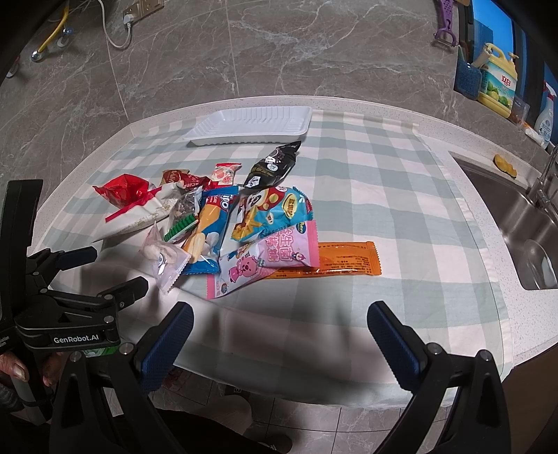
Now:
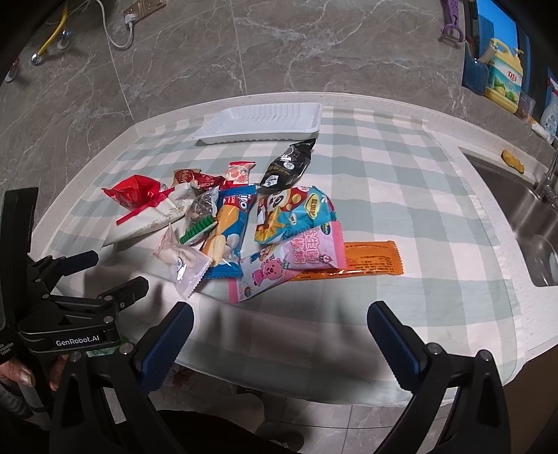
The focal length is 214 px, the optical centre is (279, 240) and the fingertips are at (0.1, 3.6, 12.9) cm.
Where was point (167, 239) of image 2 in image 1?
[152, 237]
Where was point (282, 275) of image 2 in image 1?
[257, 272]
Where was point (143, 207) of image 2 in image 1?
[131, 205]
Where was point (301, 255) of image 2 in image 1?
[275, 252]
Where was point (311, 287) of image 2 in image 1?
[286, 285]
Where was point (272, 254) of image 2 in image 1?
[248, 251]
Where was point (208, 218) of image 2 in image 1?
[190, 217]
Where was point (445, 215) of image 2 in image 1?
[429, 217]
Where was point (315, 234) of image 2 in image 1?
[290, 232]
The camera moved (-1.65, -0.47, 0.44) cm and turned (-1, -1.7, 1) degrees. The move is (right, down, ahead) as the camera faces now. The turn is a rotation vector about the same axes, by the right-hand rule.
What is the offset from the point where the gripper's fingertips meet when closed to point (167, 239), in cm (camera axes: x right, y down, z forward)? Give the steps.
Same point in image 1: (152, 237)
Lens distortion: too large to triangulate
Depth ~ 23.0 cm
Right of the camera ~ -13.4 cm
Down from the camera ~ -0.1 cm
Offset = (right, down, depth) - fingertips = (-13.4, -0.1, 23.0) - (0.1, 3.6, 12.9) = (-13.5, -3.7, 10.1) cm
Between the fingers? no
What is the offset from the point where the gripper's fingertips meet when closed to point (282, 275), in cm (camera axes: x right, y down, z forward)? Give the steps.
Same point in image 1: (257, 272)
Lens distortion: small
Without the rotation = (257, 272) rotated by (1, 1.7, -1) degrees = (264, 268)
Parallax in x = 264 - 282 = -18 px
Pixels from centre = 264 - 279 = -15 px
Depth = (focal length * move right - pixels from centre * move ahead) / parallax = (214 * (-1.65) - (-15) * 0.44) / (-18) = (-353.1 - (-6.6)) / (-18) = -346.5 / (-18) = 19.2 cm
Right of the camera = (x - centre x) * depth / focal length = (282 - 279) * 19.2 / 214 = 0.3 cm
Down from the camera = (y - centre y) * depth / focal length = (275 - 240) * 19.2 / 214 = 3.1 cm
Offset = (right, down, depth) - fingertips = (0.3, 3.1, 19.2) - (0.1, 3.6, 12.9) = (0.2, -0.5, 6.3) cm
Between the fingers? no
